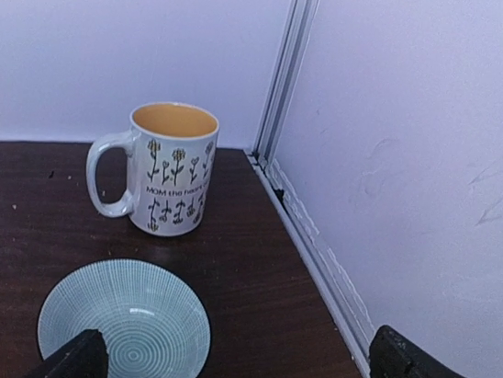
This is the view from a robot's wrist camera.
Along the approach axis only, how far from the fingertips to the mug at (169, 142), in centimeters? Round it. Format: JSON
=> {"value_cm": 19}
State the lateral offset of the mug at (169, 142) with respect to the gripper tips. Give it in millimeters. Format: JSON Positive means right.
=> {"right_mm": -55}
